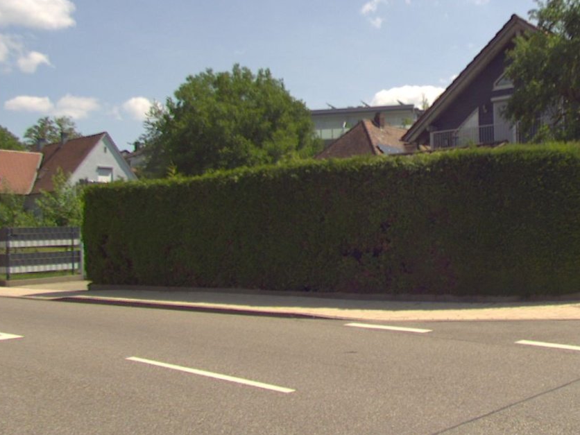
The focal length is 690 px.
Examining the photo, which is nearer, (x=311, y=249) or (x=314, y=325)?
(x=314, y=325)

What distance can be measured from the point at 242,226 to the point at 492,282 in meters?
5.58

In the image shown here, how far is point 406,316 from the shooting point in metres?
11.5

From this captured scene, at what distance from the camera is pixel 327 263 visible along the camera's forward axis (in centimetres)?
1371

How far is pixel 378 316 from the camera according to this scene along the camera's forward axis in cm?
1162

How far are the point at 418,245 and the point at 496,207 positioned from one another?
5.35ft

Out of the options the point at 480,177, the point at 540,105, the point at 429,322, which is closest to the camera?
the point at 429,322

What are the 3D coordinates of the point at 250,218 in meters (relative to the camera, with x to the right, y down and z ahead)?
(-0.80, 0.02, 15.06)

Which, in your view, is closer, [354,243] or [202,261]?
[354,243]

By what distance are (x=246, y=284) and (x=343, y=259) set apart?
265 centimetres

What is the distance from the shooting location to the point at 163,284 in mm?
17302

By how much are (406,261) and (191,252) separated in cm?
567

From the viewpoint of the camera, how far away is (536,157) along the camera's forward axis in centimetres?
1261

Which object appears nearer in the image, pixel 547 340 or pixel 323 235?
pixel 547 340

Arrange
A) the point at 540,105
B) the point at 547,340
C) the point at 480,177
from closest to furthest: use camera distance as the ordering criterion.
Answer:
the point at 547,340 → the point at 480,177 → the point at 540,105

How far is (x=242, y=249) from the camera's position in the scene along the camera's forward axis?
15.3 meters

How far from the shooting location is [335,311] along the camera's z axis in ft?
39.5

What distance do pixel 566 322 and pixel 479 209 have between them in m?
2.98

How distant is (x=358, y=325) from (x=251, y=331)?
162cm

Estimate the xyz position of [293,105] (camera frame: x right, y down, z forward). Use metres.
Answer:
(0.48, -9.88, 63.59)

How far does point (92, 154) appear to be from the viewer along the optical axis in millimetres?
54228

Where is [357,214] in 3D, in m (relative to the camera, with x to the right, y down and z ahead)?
(1.34, -0.06, 13.35)

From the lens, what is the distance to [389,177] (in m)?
13.1
